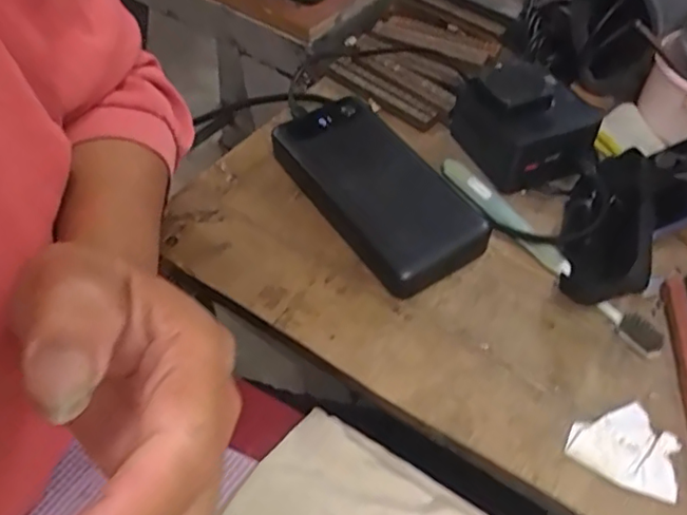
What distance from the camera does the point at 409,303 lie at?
375 mm

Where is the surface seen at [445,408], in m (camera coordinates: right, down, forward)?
(0.055, 0.081, 0.333)

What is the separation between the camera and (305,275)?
15.37 inches

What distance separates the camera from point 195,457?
14.2 cm

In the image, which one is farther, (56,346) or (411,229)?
(411,229)

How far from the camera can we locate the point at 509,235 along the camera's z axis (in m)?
0.403

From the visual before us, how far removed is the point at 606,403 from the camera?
33.3 centimetres

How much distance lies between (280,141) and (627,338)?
25.4cm

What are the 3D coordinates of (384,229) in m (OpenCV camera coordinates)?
(0.025, -0.017, 0.383)

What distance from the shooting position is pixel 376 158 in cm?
41.8

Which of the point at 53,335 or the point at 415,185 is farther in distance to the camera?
the point at 415,185

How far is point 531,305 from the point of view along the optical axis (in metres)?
0.371

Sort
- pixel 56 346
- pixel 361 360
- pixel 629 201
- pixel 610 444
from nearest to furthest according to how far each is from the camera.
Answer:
pixel 56 346
pixel 610 444
pixel 361 360
pixel 629 201

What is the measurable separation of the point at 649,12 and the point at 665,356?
9.49 inches

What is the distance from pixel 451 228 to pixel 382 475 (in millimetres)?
148

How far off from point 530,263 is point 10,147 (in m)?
0.293

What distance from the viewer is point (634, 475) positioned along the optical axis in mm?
307

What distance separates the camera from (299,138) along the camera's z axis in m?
0.430

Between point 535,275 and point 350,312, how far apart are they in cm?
11.8

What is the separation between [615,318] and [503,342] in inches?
2.79

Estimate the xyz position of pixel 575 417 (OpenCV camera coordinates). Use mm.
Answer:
(124, 85, 329)

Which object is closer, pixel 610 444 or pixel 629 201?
pixel 610 444

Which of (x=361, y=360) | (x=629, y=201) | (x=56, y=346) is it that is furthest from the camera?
(x=629, y=201)
